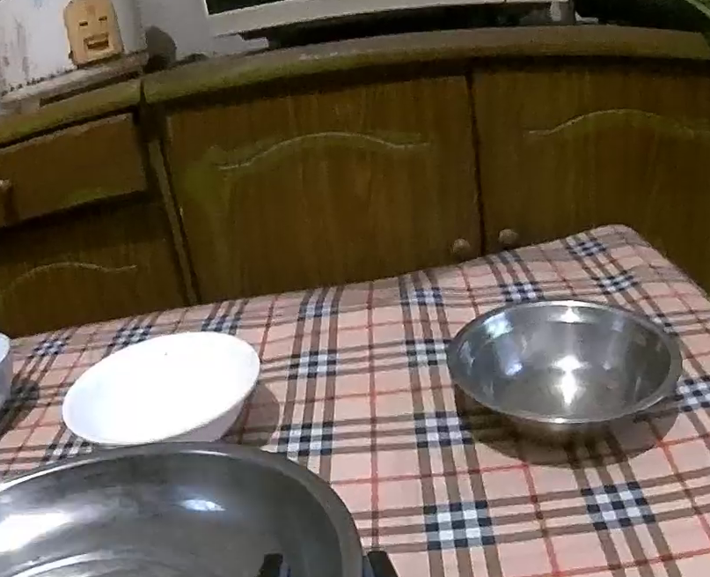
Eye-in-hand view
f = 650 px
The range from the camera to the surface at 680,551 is 0.317 meters.
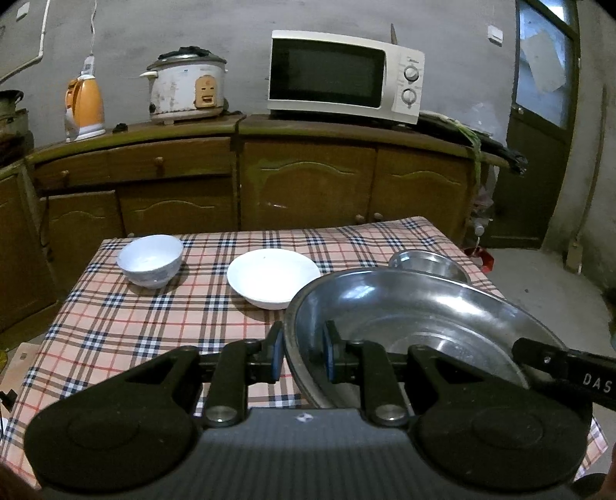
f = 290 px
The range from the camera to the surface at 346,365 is 0.100 meters.
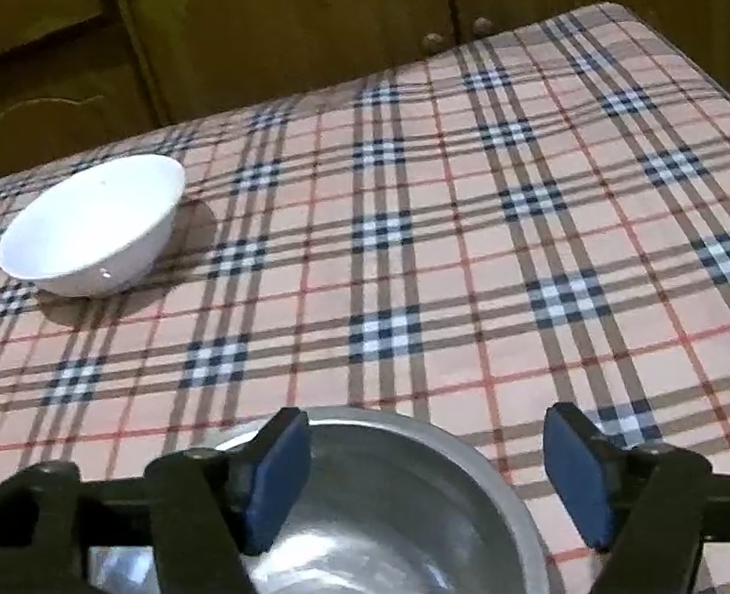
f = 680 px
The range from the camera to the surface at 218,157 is 0.593 meters.
